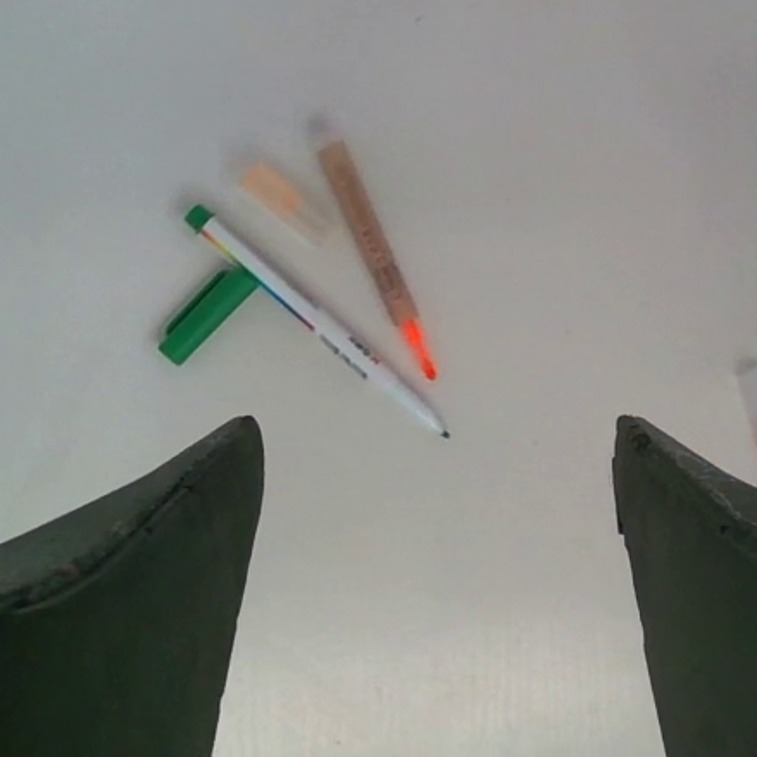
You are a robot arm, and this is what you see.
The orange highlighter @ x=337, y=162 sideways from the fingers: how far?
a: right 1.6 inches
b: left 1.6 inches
b
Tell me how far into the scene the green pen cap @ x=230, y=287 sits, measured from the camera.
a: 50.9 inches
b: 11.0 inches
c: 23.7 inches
b
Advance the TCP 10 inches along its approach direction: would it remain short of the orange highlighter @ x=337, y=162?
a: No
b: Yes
a
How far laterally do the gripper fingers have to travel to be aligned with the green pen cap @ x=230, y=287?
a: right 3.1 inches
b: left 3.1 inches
b
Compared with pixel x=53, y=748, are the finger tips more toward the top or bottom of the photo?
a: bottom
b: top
b
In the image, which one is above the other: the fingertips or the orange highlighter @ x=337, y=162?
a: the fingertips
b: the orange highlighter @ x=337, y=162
b
